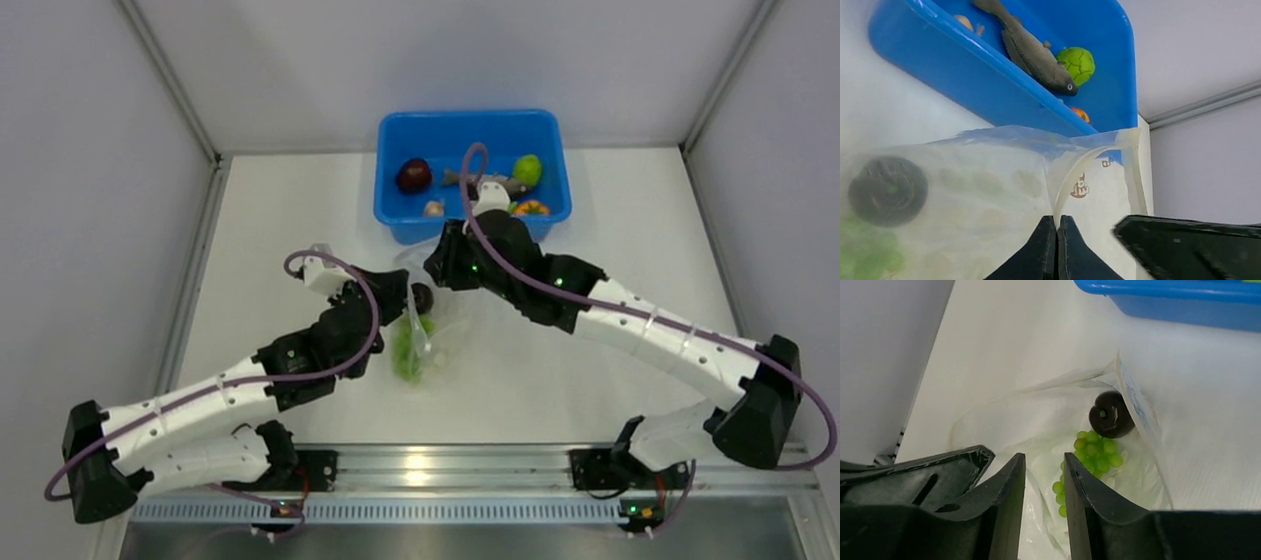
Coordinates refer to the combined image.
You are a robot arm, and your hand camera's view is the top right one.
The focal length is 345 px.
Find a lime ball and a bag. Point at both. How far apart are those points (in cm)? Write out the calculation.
Lime ball: at (1076, 62), depth ~ 57.6 cm
Bag: at (980, 188), depth ~ 37.3 cm
Difference in the image plane ~ 23.7 cm
Depth difference = 57.6 - 37.3 = 20.3 cm
Straight-line distance = sqrt(difference in the image plane**2 + depth difference**2) = sqrt(23.7**2 + 20.3**2) = 31.2 cm
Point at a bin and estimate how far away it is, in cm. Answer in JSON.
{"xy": [945, 53], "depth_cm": 33.1}
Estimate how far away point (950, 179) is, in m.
0.36
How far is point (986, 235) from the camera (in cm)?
35.8
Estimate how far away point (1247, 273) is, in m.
0.15
